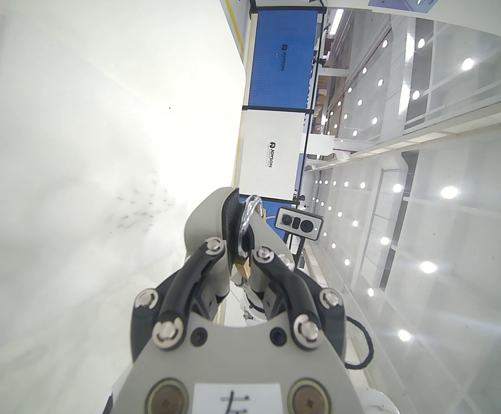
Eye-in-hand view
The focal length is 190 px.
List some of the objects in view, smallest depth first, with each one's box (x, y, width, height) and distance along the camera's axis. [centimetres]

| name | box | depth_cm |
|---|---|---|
| blue partition panel | [248, 10, 70, 99] | 270.1 |
| white partition panel | [240, 110, 65, 90] | 302.3 |
| ceiling light | [420, 261, 17, 13] | 377.8 |
| ceiling light | [398, 0, 23, 342] | 403.3 |

